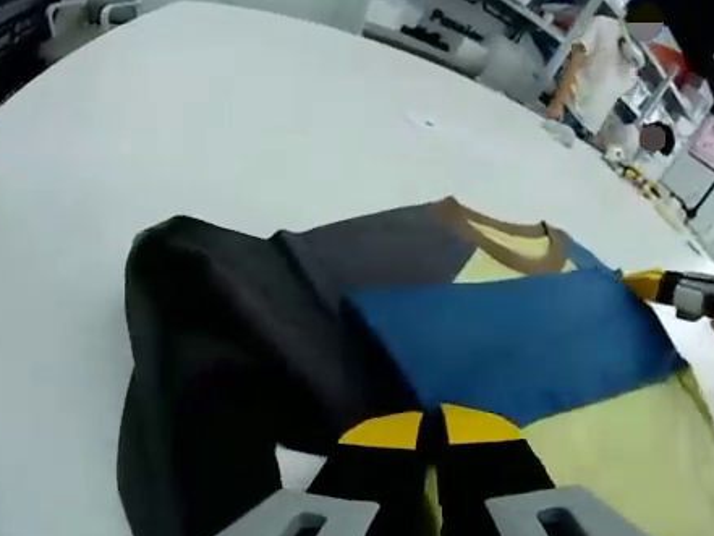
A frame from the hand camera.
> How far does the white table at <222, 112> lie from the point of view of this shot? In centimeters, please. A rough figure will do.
Roughly 25 cm.
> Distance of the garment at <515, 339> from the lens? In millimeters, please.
Roughly 170 mm.
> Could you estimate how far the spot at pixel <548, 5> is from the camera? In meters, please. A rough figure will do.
Roughly 1.96 m.
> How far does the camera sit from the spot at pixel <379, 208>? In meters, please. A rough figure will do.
Roughly 0.23 m.
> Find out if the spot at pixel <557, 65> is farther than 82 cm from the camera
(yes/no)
Yes.
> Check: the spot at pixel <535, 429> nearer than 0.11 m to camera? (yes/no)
No.
